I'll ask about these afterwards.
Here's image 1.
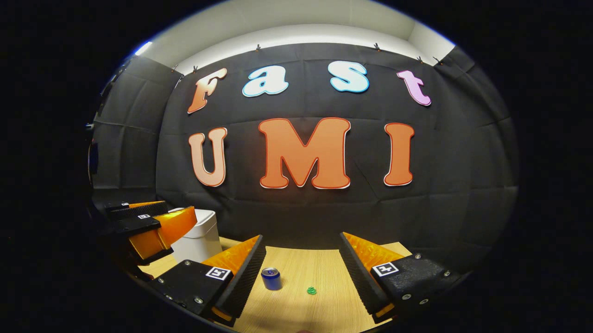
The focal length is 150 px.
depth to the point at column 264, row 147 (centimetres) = 62.8
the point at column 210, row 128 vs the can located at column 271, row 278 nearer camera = can located at column 271, row 278
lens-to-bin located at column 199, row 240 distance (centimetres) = 37.3
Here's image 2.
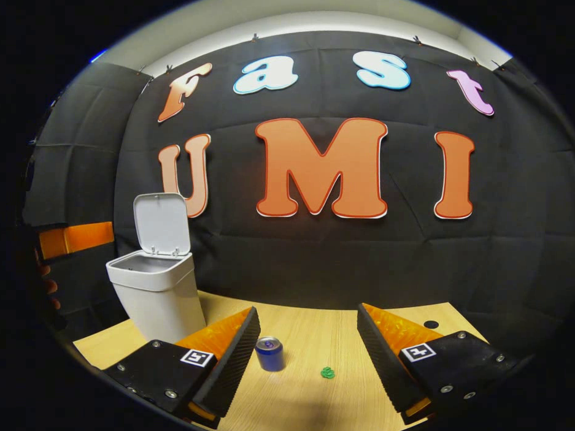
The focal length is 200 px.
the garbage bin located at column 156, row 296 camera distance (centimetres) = 35.2
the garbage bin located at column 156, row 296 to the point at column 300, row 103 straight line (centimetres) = 71.5
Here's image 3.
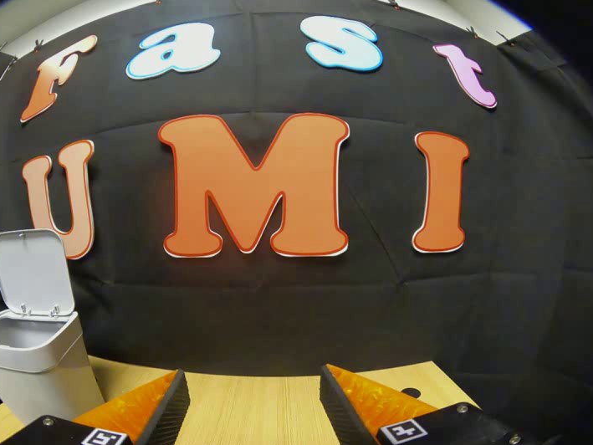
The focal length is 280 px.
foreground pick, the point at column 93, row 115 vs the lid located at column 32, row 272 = lid located at column 32, row 272
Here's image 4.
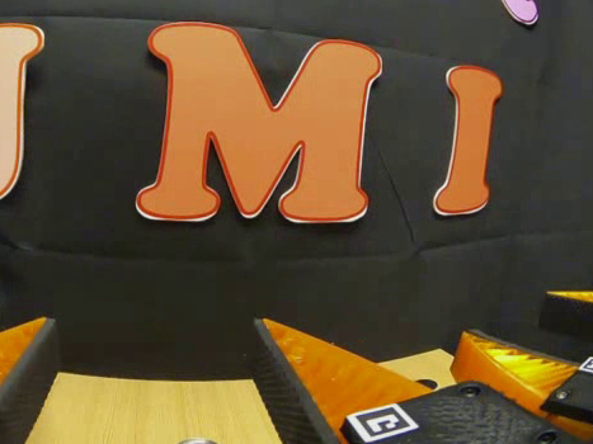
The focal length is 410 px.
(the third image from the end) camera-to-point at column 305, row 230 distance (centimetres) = 58.5
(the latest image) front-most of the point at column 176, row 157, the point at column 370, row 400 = point at column 370, row 400
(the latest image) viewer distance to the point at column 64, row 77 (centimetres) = 47.9
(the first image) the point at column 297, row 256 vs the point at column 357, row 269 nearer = point at column 357, row 269
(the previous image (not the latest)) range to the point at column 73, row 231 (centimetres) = 48.3
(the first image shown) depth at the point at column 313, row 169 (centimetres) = 60.1
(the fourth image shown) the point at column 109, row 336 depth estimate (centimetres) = 65.4
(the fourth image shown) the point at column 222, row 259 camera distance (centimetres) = 64.8
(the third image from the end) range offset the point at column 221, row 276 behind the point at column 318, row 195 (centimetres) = 16.4
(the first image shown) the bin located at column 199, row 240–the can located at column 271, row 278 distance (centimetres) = 27.4
